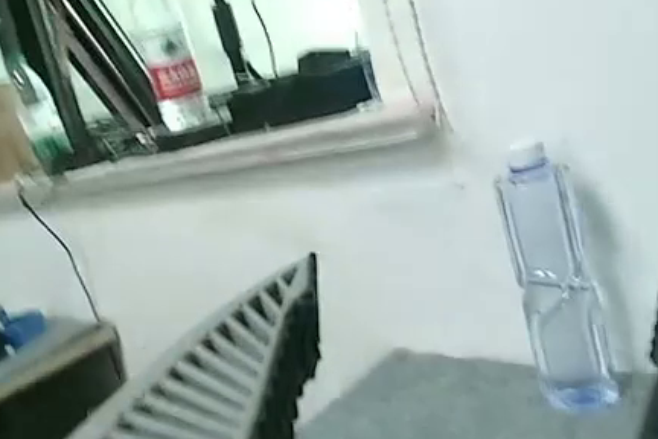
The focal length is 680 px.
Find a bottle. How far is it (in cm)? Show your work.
Location: (559, 293)
Edges: (526, 147), (586, 406)
Apparent span = √((586 - 526)² + (406 - 147)²) = 266 px
True span ≈ 21.5 cm
Depth = focal length × true span / apparent span = 680 × 21.5 / 266 = 55.0 cm
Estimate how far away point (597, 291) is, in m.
0.564
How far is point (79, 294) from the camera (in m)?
1.204
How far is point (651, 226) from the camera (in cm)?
55.0
